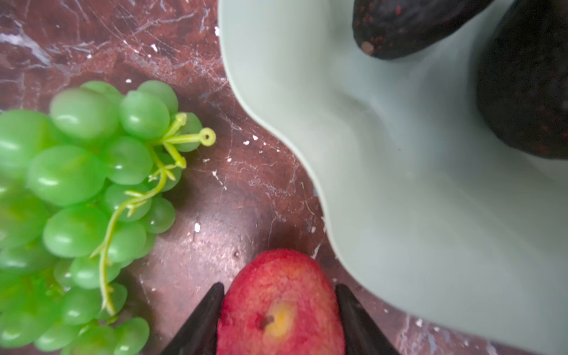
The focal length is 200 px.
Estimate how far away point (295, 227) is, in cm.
12.2
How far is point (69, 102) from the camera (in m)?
0.067
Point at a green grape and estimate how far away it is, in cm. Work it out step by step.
Pixel: (77, 200)
Opposite edges: (56, 205), (75, 146)
Size in the image = √((75 - 56)² + (205 - 146)²) = 62 px
Actual size ≈ 2.0 cm
Depth = focal length · actual size / size in the image = 200 · 2.0 / 62 = 6.5 cm
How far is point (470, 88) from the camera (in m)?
0.108
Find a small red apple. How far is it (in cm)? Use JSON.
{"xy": [282, 307], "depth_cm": 7.8}
